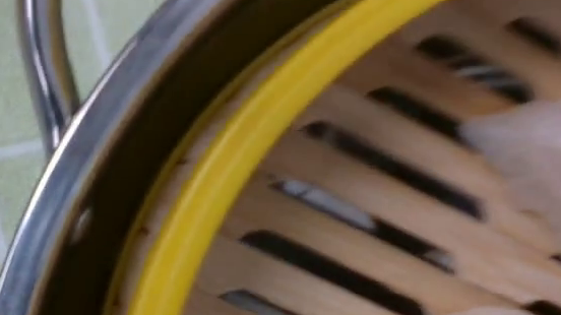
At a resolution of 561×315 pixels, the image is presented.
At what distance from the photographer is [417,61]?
20.3cm

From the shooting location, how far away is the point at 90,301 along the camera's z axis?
18.9cm

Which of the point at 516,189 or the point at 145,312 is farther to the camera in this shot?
the point at 516,189

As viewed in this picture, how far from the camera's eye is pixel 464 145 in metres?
0.206

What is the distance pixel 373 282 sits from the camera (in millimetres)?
206

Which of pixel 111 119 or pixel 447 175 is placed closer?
pixel 111 119

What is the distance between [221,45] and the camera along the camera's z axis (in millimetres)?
185

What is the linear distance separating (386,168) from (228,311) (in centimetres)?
4.8

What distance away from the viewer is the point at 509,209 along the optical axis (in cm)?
20.7

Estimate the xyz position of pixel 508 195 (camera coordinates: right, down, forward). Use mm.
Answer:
(50, 9, 206)

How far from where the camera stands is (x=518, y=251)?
0.683 ft

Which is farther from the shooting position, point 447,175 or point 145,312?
point 447,175

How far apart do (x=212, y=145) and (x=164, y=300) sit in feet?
0.099

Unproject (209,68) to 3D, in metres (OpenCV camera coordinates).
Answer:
(-0.014, -0.018, 0.186)

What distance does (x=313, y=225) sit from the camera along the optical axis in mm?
200

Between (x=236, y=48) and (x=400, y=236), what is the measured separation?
5.6 cm

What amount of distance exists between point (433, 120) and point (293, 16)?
0.041 metres

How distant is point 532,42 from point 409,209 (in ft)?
0.150

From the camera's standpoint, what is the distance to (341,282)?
0.671ft

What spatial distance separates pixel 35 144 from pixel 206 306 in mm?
86

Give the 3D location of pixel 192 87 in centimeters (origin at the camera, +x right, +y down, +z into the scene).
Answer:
(-1.8, -1.4, 18.6)
